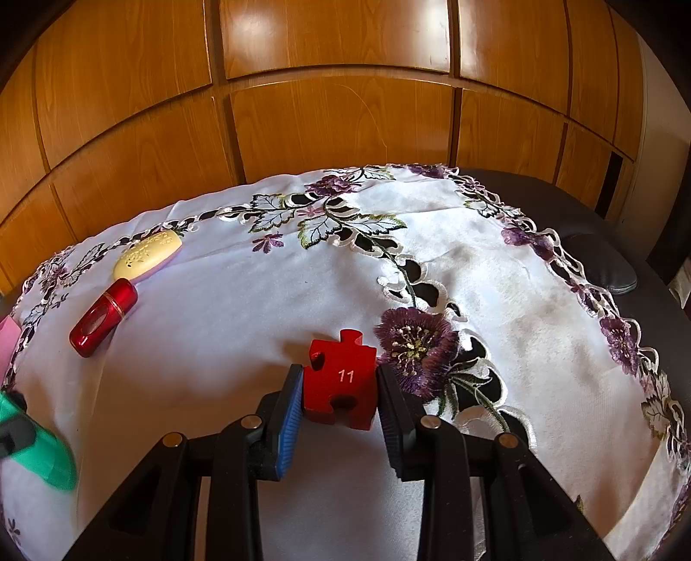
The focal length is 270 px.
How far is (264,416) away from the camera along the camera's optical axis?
83mm

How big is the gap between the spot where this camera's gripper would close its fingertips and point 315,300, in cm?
5.6

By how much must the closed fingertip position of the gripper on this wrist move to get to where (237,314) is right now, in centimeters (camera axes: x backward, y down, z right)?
(-3.3, -2.8, -6.7)

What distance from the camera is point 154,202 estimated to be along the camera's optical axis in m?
0.35

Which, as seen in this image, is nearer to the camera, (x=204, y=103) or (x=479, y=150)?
(x=204, y=103)

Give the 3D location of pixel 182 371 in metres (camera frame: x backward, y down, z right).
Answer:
(-0.130, 0.040, -0.091)

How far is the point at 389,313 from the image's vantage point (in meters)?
0.15

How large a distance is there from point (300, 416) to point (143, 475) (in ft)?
0.23

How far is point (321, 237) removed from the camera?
21.7 cm

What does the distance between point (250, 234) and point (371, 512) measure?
0.23 meters

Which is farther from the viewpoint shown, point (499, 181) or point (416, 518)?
point (499, 181)

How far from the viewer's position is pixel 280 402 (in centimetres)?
8.9

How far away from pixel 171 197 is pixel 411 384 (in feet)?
1.49

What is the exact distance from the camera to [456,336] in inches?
5.30

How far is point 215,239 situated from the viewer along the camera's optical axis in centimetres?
22.9

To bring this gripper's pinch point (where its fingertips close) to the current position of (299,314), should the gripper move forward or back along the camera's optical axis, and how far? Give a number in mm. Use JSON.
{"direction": "forward", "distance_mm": 31}

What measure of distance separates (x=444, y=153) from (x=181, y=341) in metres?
0.50

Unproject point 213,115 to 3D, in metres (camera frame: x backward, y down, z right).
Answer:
(-0.291, -0.280, -0.190)

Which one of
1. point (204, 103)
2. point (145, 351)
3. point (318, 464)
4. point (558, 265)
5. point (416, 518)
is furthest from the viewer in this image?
point (204, 103)

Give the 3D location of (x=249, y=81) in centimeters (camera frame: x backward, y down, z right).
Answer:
(-27.0, -32.1, -13.1)

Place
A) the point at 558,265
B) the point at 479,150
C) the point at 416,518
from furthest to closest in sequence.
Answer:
the point at 479,150
the point at 558,265
the point at 416,518

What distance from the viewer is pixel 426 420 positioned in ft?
0.26

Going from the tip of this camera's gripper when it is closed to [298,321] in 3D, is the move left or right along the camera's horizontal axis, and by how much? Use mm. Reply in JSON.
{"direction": "left", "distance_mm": 26}

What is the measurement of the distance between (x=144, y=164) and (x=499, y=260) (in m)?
0.50

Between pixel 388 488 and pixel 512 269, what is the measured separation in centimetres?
18.2

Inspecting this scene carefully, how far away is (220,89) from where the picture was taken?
0.27m

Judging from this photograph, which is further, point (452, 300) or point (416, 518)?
point (452, 300)
